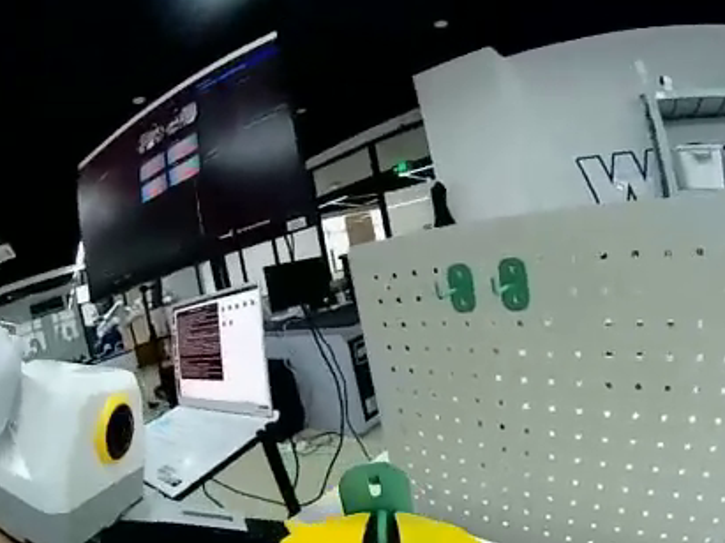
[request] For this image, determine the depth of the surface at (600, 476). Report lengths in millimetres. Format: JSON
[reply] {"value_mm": 245}
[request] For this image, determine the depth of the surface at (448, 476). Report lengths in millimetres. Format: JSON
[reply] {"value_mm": 371}
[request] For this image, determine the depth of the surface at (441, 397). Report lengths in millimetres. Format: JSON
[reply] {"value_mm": 365}
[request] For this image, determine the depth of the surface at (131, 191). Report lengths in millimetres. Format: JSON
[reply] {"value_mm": 642}
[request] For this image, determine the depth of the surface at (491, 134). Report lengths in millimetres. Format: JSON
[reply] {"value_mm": 2702}
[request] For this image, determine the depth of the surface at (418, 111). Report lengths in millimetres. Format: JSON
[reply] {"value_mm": 3641}
